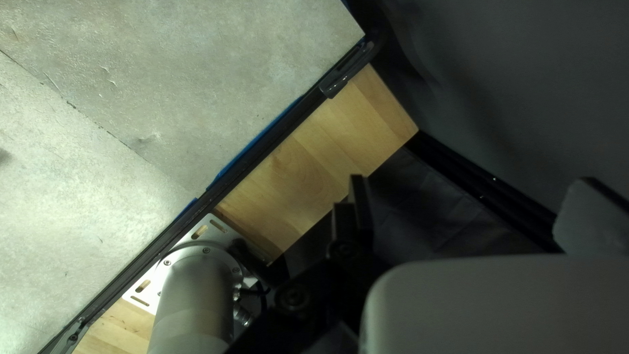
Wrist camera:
What distance is point (290, 147) from the camera at? Use centimeters. Answer: ~47.9cm
Between point (19, 296) and point (395, 31), how far is it? Use centimeters. Answer: ~65.6cm
How far from the camera would you say point (241, 36) is? Use centimeters. Answer: ~40.8cm
i need the depth for point (161, 334)
Use centimeters. Answer: ~37.8cm
